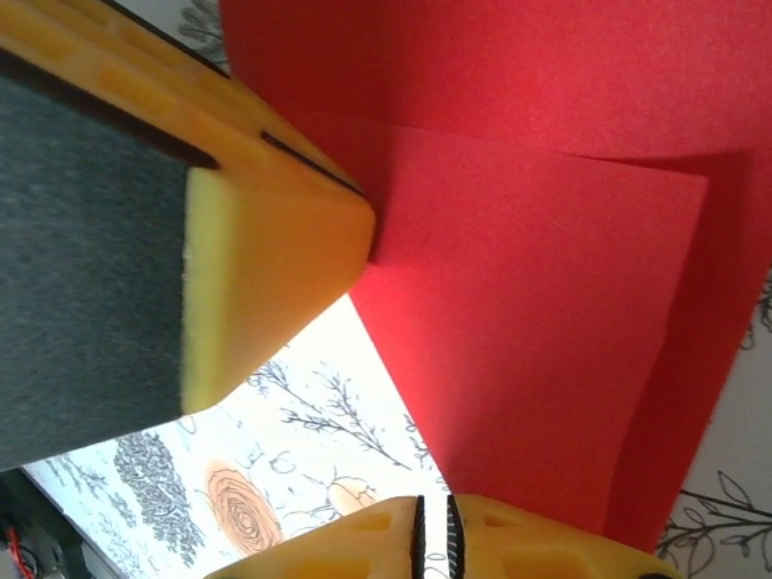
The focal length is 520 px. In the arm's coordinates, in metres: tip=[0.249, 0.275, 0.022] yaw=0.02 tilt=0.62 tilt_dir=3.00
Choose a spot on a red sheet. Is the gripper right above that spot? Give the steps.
Red sheet: at (712, 90)
Spot straight below the gripper: (465, 490)
Error right in the picture ≈ 0.032 m
Error up in the picture ≈ 0.069 m
Picture right, in the arm's axes = (cos(yaw), sin(yaw)) = (cos(0.02), sin(0.02)) = (1.000, 0.020)
Picture up, in the arm's axes = (-sin(yaw), cos(yaw)) = (-0.020, 1.000)
Move = error right × picture right + error up × picture up = 0.032 × (1.000, 0.020) + 0.069 × (-0.020, 1.000) = (0.031, 0.070) m
New position = tip + move = (0.249, 0.275) + (0.031, 0.070) = (0.280, 0.345) m
Length of the move = √(0.031² + 0.070²) = 0.077 m
Lined up (within 0.02 m)? 0.077 ≥ 0.02, so no
